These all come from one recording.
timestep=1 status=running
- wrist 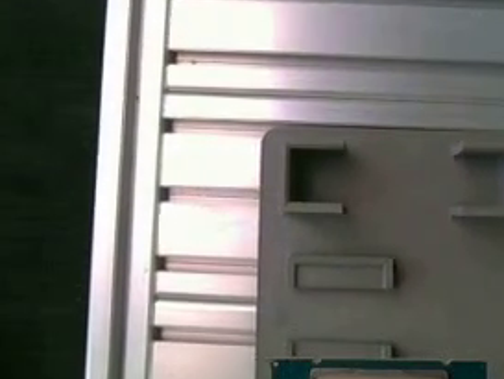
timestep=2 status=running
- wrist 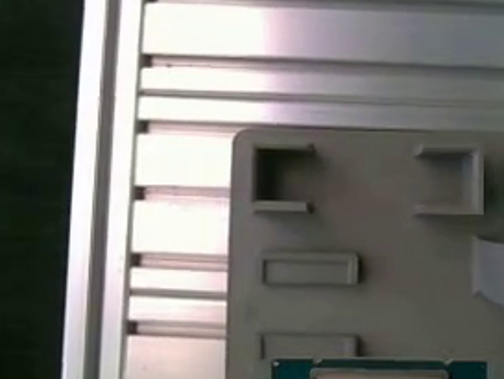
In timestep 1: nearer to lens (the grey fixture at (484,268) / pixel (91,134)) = The grey fixture at (484,268)
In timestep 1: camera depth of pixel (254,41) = 16.7 inches
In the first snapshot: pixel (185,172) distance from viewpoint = 16.9 inches
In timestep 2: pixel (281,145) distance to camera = 15.6 inches
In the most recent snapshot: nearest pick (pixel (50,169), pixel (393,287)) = Pixel (393,287)
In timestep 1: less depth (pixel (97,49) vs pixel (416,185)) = Pixel (416,185)
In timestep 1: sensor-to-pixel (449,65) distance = 16.2 inches
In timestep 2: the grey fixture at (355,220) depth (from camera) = 16.6 inches
